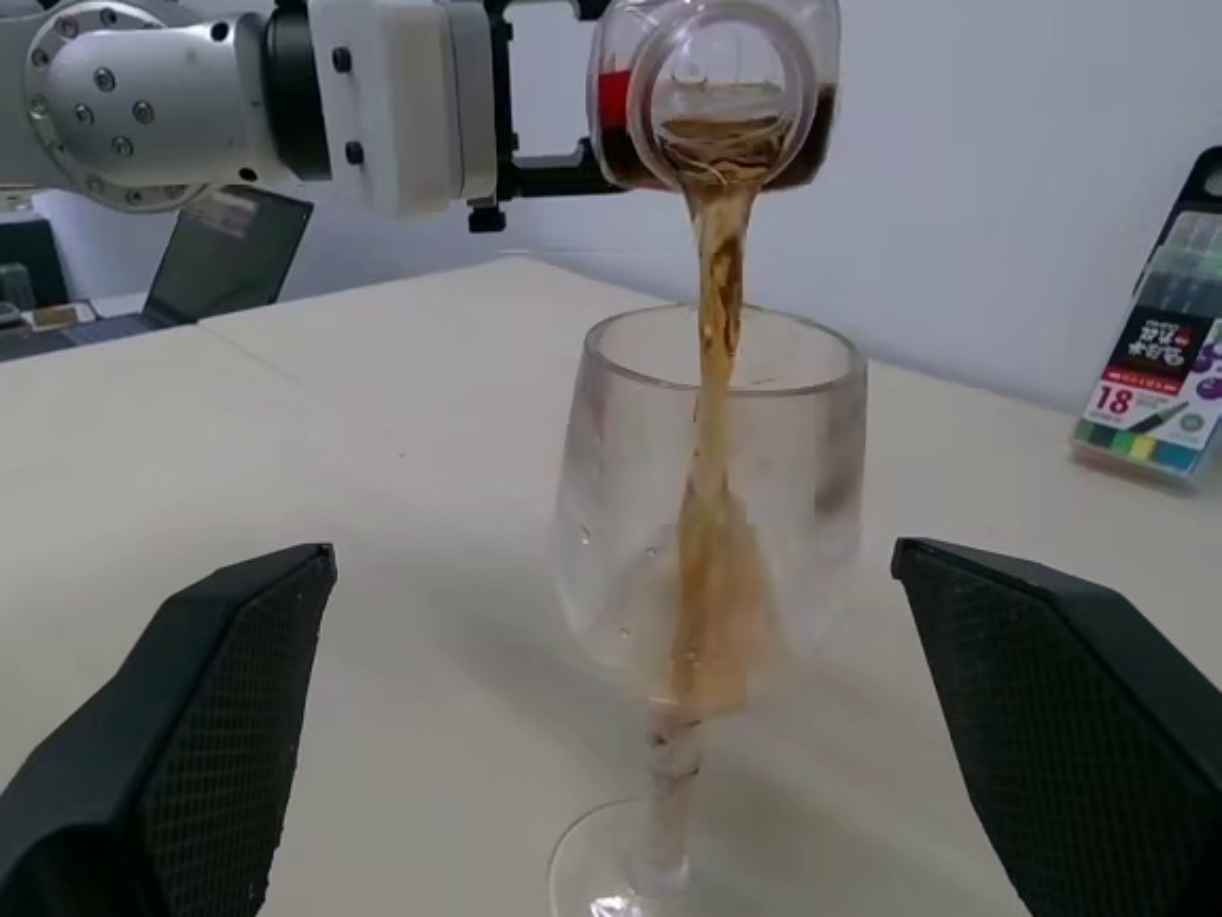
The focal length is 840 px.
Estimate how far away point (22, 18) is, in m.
0.226
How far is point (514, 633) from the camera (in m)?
0.371
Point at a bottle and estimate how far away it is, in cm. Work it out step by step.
Position in the image: (654, 88)
Edge pixels: (588, 83), (836, 87)
Size in the image = √((836 − 588)² + (87 − 83)²) = 248 px
Physical size ≈ 5.1 cm
Distance from the camera = focal length × physical size / size in the image = 840 × 5.1 / 248 = 17.3 cm
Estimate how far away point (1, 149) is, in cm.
23.9
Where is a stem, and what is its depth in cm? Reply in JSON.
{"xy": [658, 871], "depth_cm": 26.4}
